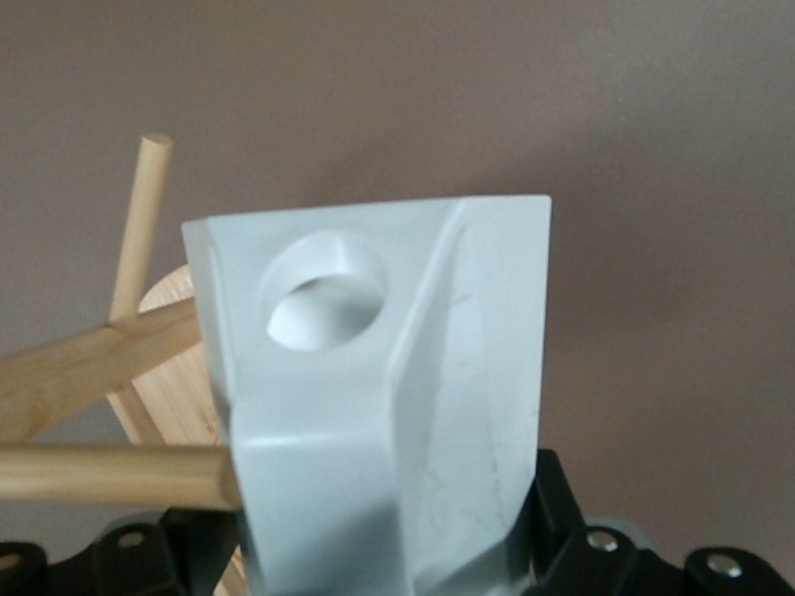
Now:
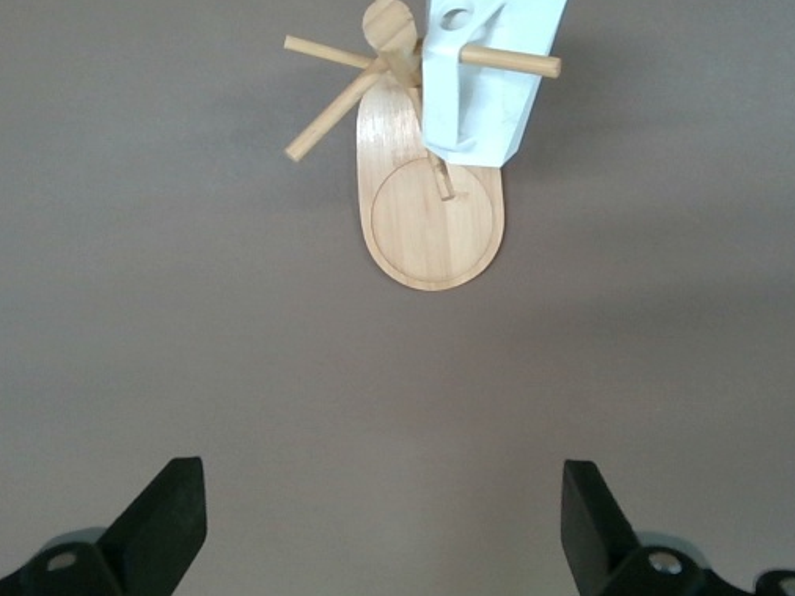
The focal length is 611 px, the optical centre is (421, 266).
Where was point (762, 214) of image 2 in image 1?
[753, 278]
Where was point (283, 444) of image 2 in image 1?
out of view
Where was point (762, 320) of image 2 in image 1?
out of view
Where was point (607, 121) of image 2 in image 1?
hidden
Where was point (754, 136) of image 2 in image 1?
[697, 180]
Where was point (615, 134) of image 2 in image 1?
hidden
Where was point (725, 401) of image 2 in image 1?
out of view
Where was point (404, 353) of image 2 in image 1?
out of view
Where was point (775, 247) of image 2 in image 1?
[789, 315]
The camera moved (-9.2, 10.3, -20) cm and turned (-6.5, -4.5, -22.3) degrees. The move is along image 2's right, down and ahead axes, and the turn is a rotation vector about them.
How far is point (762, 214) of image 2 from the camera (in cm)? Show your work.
Match in image 1: (753, 278)
Lens distortion: small
Corrected for the turn = (753, 278) rotated by (6.5, 4.5, 22.3) degrees = (796, 349)
Shift in y = 349 - 214 = 135 px
Pixels from centre = 349 - 266 = 83 px
Depth = (focal length · move down - pixels from centre · move ahead) / shift = (611 · 10.3 - 83 · (-20)) / 135 = (6293.3 - (-1660)) / 135 = 7953.3 / 135 = 58.9 cm
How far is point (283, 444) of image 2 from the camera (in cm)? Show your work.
Match in image 1: out of view, so can't triangulate
Estimated depth ≈ 64.5 cm
